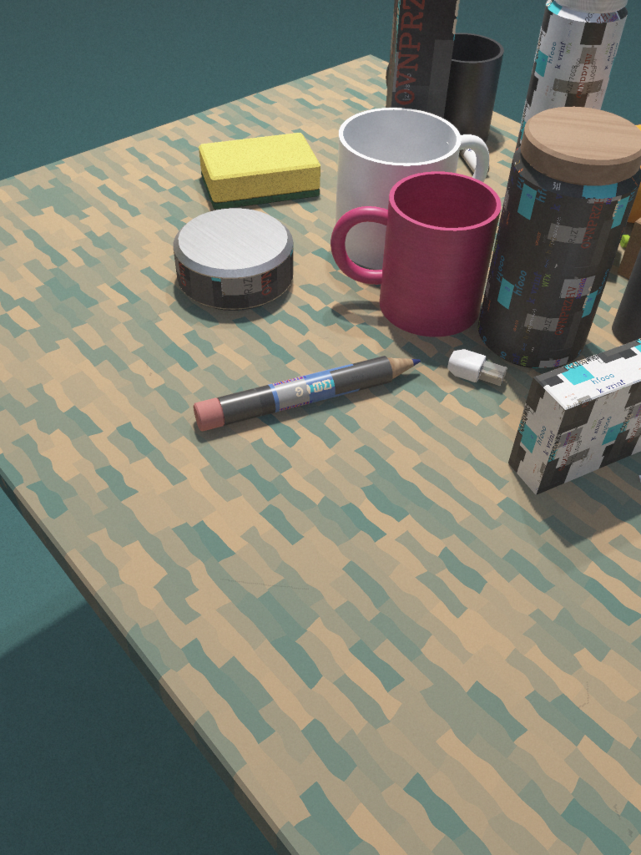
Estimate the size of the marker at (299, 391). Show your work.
Real size ≈ 15.0 cm
Edges: (195, 417), (420, 361)
Size in pixels = √((420 − 195)² + (417 − 361)²) = 232 px
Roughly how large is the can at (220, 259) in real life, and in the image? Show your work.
Real size ≈ 8.2 cm
Edges: (174, 259), (293, 259)
Size in pixels = 293 − 174 = 119 px
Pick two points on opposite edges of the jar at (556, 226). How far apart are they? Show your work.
Real size ≈ 15.7 cm
Edges: (510, 361), (597, 109)
Size in pixels = √((597 − 510)² + (361 − 109)²) = 267 px
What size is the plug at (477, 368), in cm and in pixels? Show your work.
Real size ≈ 3.6 cm
Edges: (449, 359), (503, 377)
Size in pixels = √((503 − 449)² + (377 − 359)²) = 57 px
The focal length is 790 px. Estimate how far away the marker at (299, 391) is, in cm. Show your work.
Depth = focal length × real size / size in pixels = 790 × 15.0 / 232 = 51.1 cm
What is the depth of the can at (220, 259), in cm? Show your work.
Depth = focal length × real size / size in pixels = 790 × 8.2 / 119 = 54.4 cm
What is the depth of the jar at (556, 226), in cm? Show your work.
Depth = focal length × real size / size in pixels = 790 × 15.7 / 267 = 46.5 cm
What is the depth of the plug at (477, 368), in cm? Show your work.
Depth = focal length × real size / size in pixels = 790 × 3.6 / 57 = 49.9 cm
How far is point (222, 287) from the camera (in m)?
0.542
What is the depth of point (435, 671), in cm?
37.7
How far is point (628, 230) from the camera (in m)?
0.643
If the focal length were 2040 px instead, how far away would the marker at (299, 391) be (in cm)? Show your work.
Depth = focal length × real size / size in pixels = 2040 × 15.0 / 232 = 131.9 cm
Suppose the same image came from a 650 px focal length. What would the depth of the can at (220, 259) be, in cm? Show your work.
Depth = focal length × real size / size in pixels = 650 × 8.2 / 119 = 44.8 cm
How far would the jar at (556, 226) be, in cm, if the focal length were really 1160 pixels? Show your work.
Depth = focal length × real size / size in pixels = 1160 × 15.7 / 267 = 68.2 cm
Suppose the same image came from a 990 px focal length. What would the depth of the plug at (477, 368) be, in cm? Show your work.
Depth = focal length × real size / size in pixels = 990 × 3.6 / 57 = 62.5 cm
